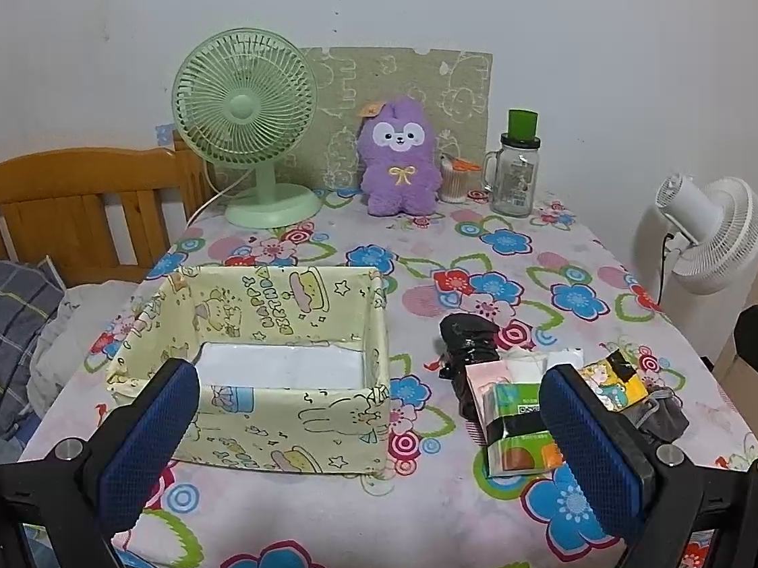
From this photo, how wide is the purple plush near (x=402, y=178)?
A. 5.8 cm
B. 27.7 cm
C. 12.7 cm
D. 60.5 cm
C.
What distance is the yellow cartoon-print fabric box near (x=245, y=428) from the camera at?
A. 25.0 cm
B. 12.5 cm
A.
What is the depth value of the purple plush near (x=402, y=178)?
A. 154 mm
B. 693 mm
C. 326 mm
B.
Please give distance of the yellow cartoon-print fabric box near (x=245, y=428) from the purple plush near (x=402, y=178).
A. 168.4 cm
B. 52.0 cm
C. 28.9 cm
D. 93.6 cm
B.
